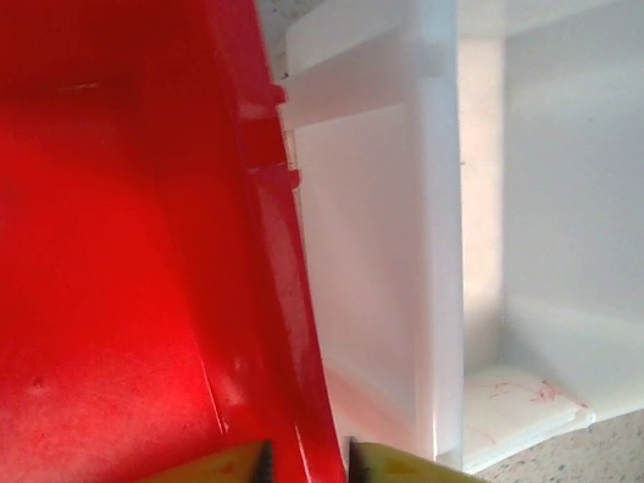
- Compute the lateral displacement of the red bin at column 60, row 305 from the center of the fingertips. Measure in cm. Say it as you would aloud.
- left by seven centimetres
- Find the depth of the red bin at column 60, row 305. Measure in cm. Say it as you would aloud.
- thirteen centimetres
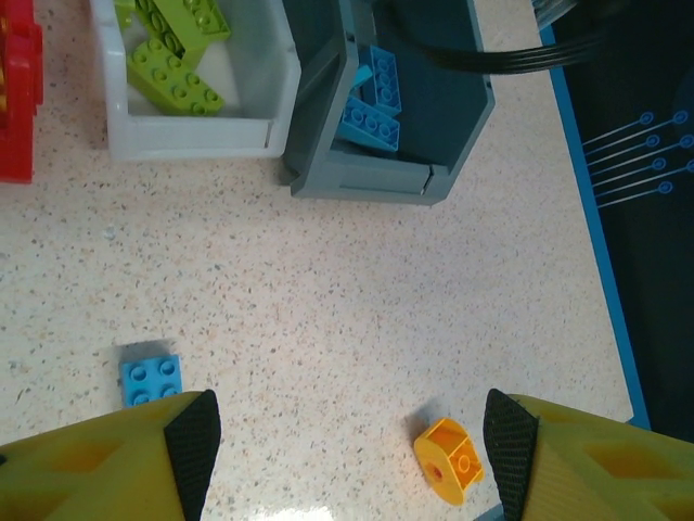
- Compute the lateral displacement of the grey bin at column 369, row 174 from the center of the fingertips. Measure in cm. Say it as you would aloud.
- right by one centimetre
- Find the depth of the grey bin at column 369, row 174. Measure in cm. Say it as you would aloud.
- thirty-three centimetres
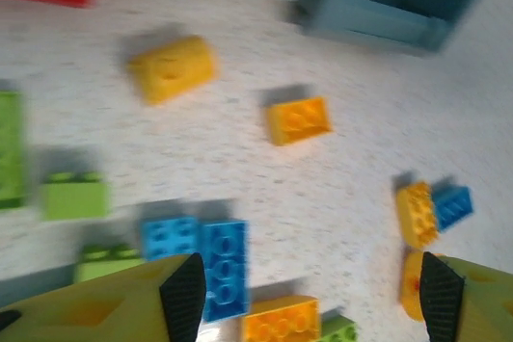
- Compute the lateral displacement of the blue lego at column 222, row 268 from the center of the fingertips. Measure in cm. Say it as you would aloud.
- left by six centimetres
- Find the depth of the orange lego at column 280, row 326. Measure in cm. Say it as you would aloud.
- twenty-eight centimetres
